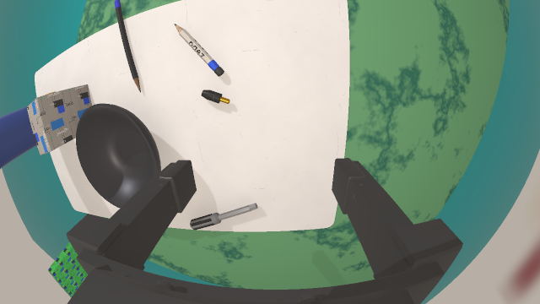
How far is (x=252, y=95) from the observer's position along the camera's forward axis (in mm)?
216

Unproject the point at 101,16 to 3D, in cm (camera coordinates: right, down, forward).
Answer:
(-23.7, -19.1, 16.4)

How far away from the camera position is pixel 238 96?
0.711 ft

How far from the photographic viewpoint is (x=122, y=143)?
23.4cm

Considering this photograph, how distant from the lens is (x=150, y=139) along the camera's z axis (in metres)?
0.192

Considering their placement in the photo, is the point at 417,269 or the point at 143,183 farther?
the point at 143,183

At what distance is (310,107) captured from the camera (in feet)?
0.726

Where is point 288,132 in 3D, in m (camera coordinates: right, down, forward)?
(0.021, -0.023, 0.233)

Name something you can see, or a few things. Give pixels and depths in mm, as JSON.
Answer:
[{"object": "bowl", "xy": [116, 152], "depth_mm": 239}, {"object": "pencil", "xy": [200, 51], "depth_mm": 188}, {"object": "box", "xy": [57, 116], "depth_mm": 149}, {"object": "screwdriver", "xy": [218, 217], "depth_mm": 269}, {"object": "plug", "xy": [214, 96], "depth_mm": 206}]

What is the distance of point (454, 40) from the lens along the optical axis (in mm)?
173

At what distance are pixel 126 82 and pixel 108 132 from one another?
7.9cm

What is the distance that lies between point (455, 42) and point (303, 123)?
0.902 feet

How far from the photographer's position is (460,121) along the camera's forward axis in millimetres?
221

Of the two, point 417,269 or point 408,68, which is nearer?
point 417,269

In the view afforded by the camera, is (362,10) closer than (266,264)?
Yes

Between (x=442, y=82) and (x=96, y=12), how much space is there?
1.674ft

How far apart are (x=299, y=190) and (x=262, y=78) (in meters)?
0.151

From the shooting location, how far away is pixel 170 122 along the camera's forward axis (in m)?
0.228
